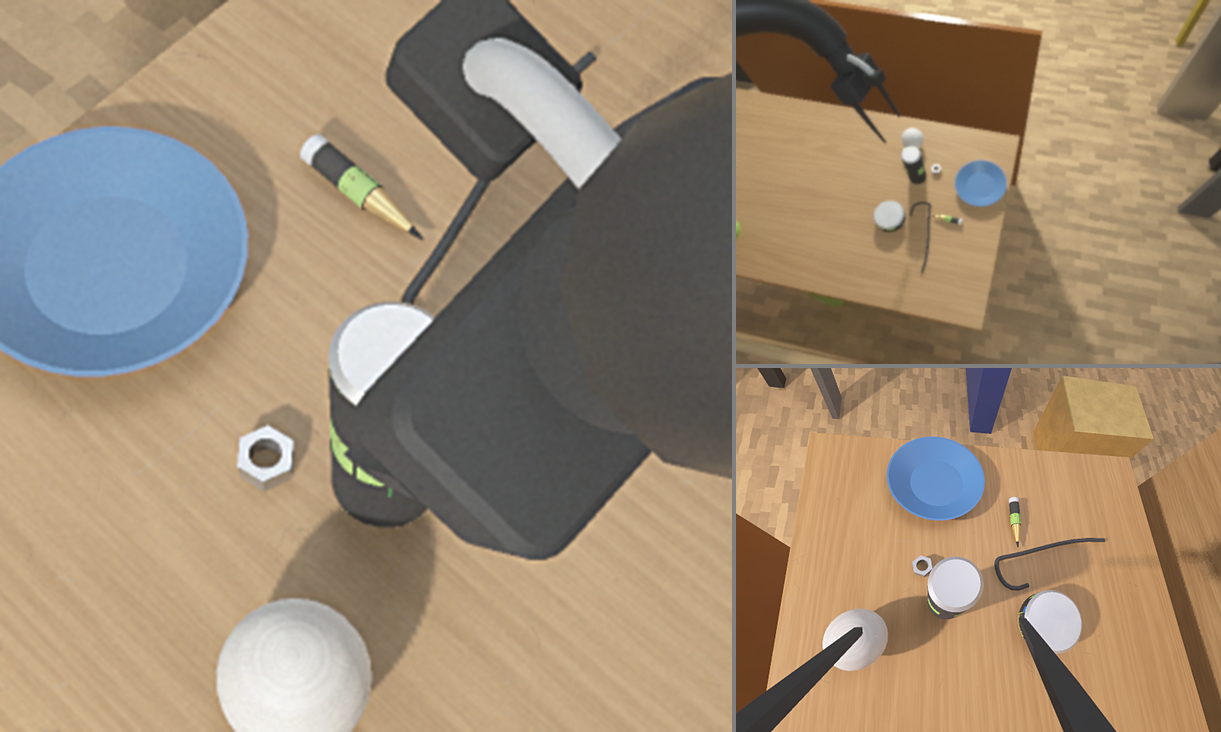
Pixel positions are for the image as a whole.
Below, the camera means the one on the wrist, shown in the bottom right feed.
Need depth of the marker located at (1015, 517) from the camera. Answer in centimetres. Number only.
40.4

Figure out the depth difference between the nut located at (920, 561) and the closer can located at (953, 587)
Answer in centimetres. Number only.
12.7

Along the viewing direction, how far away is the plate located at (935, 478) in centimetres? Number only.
41.3

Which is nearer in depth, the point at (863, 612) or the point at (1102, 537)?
point at (863, 612)

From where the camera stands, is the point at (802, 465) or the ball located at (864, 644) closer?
ball located at (864, 644)

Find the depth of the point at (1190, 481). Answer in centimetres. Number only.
52.5

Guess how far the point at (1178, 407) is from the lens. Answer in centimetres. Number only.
210.8

